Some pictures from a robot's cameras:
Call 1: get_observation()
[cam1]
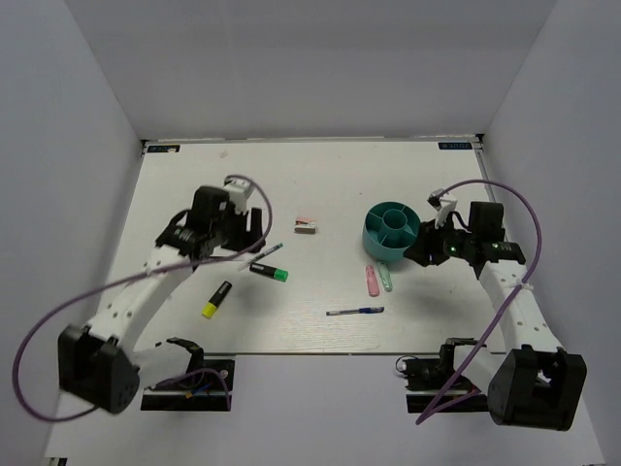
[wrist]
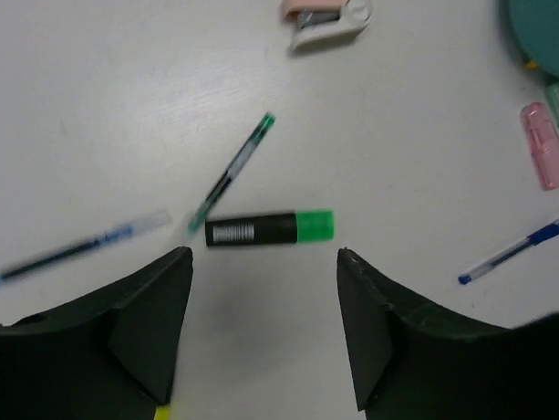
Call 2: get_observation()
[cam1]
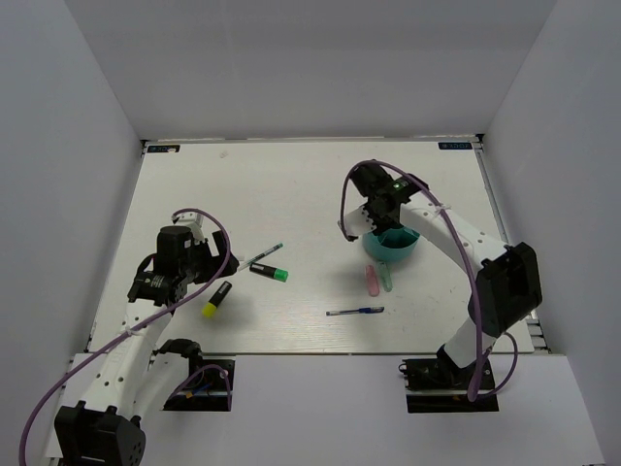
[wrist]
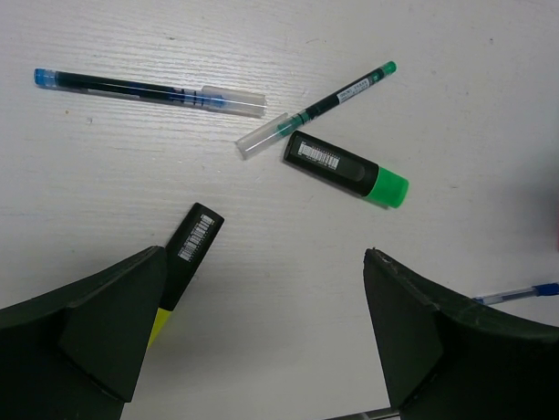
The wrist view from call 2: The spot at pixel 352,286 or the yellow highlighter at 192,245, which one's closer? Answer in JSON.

{"value": "yellow highlighter at 192,245"}

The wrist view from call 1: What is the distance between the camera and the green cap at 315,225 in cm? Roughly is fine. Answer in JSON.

{"value_cm": 29}

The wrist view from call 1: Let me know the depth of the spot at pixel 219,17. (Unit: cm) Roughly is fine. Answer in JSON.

{"value_cm": 28}

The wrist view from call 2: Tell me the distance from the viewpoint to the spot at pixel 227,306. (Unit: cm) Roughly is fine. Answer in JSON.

{"value_cm": 27}

